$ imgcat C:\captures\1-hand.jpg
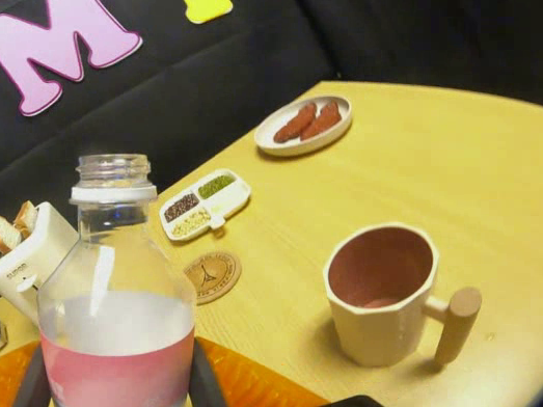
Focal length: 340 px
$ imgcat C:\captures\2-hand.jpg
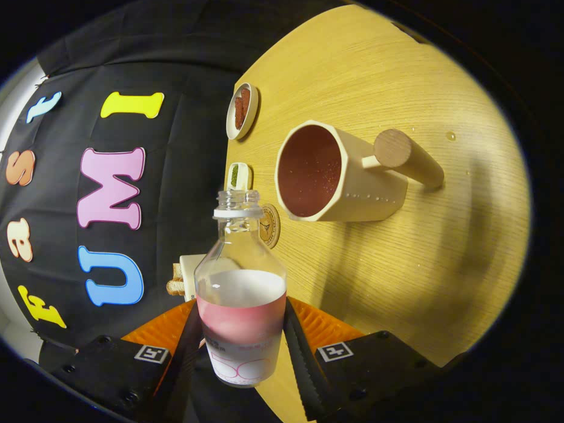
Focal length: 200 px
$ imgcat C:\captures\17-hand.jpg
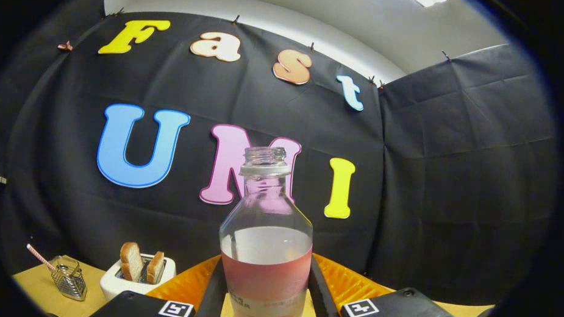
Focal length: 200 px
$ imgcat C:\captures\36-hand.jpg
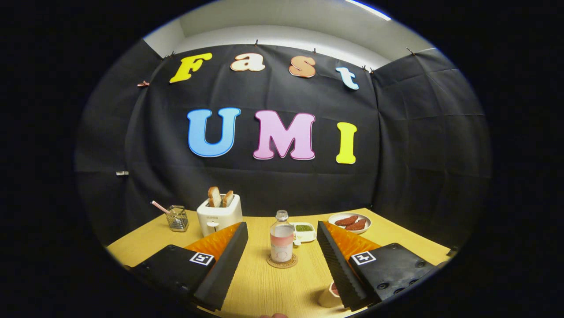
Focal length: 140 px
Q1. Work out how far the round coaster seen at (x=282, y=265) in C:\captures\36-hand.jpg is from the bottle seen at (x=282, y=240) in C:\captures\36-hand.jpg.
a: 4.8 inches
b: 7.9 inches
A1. a

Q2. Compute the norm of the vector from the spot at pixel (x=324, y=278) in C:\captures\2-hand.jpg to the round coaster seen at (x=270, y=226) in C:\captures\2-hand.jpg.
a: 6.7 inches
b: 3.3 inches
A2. a

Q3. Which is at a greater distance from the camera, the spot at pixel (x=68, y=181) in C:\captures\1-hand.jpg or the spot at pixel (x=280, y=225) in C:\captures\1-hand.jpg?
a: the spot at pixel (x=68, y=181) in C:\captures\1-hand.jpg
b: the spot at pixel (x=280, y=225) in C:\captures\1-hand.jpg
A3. a

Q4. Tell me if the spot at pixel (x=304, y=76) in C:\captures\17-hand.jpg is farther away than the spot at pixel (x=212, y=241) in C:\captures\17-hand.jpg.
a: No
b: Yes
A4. b

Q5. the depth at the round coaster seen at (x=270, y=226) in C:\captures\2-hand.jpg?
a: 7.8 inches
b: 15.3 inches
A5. b

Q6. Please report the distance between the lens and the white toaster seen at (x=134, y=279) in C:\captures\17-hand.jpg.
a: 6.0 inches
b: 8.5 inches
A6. b

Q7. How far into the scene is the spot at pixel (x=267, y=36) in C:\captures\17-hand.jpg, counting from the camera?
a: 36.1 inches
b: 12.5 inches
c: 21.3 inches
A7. a

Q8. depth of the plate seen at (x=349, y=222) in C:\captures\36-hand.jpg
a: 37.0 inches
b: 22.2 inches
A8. b

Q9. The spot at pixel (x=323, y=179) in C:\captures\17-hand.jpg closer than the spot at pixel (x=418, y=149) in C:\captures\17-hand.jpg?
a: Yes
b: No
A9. a

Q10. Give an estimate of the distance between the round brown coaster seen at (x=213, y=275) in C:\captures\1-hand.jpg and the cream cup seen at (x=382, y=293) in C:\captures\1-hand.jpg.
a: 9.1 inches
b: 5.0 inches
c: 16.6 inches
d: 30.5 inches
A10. a

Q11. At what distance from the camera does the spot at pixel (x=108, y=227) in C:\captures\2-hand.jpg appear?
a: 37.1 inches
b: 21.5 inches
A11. b

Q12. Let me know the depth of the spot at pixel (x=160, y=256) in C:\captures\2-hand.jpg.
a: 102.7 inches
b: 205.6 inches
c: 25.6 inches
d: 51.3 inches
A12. c

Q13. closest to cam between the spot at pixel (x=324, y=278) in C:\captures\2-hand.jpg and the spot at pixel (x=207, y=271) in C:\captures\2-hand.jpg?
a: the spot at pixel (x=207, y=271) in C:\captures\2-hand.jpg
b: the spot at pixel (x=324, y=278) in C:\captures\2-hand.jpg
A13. a

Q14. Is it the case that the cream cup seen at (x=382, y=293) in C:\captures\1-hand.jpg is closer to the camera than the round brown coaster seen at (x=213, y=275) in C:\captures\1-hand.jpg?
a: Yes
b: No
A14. a

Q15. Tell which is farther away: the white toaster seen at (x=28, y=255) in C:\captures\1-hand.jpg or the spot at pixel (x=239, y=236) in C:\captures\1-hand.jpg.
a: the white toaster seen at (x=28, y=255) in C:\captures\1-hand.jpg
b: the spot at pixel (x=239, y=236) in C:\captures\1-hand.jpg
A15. b

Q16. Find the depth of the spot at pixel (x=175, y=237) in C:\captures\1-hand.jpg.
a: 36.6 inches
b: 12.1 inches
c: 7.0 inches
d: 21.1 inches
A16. d

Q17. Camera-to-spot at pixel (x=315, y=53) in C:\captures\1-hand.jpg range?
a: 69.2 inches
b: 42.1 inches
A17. b

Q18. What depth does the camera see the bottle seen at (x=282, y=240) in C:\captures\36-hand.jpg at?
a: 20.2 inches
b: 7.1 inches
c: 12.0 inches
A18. c

